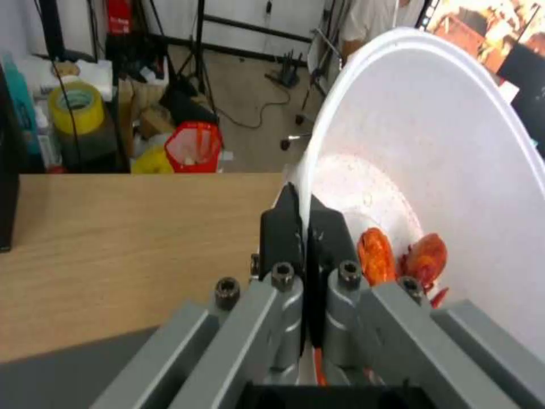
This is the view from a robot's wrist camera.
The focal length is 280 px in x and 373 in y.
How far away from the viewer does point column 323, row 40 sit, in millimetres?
Close to 1909 mm.
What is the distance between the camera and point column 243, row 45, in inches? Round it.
Maybe 112 in.
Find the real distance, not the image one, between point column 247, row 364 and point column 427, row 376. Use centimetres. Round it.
approx 4 cm
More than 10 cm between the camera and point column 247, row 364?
No
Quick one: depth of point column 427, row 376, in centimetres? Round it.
Looks like 7 cm.
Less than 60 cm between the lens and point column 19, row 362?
Yes
